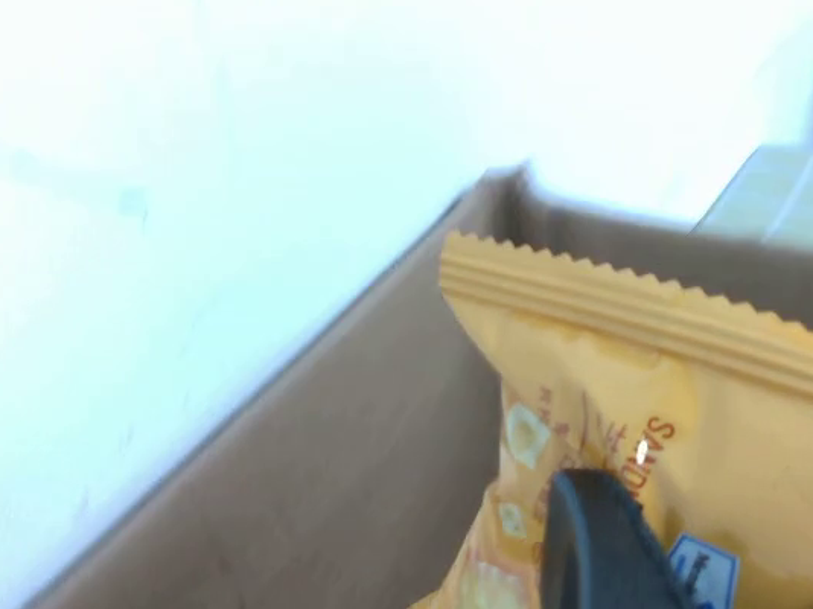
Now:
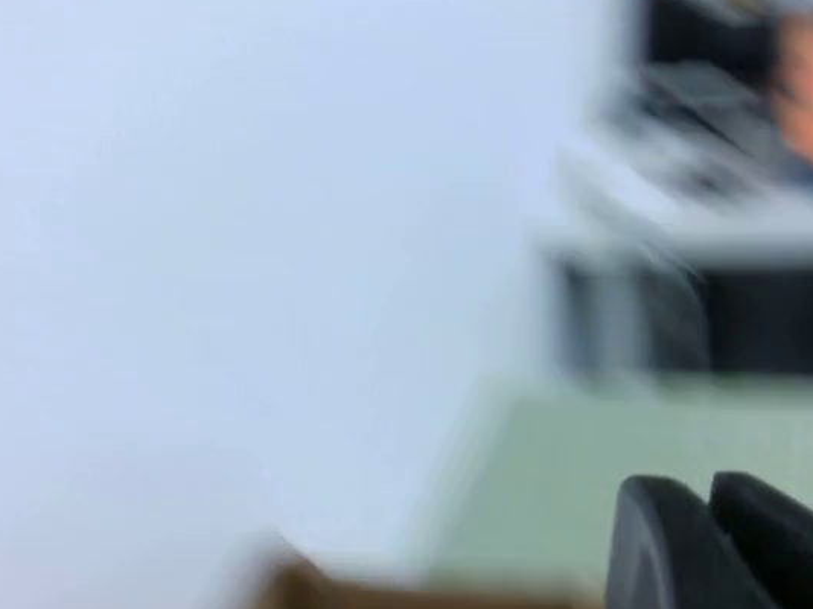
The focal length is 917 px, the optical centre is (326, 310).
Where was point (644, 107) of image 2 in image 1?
out of view
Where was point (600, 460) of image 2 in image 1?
out of view
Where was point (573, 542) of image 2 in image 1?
out of view
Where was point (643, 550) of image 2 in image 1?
on the gripper
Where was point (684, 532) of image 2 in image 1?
on the gripper
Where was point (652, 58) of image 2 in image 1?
out of view
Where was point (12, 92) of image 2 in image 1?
out of view
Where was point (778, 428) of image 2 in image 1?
out of view
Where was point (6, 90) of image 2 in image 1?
out of view
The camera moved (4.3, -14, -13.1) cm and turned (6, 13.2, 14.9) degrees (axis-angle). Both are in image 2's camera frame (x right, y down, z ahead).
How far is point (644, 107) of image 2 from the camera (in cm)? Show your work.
Same point in image 1: out of view, so can't triangulate
Depth by eye ≈ 103.7 cm
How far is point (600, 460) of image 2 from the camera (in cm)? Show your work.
Same point in image 1: out of view, so can't triangulate
Depth by eye ≈ 75.6 cm
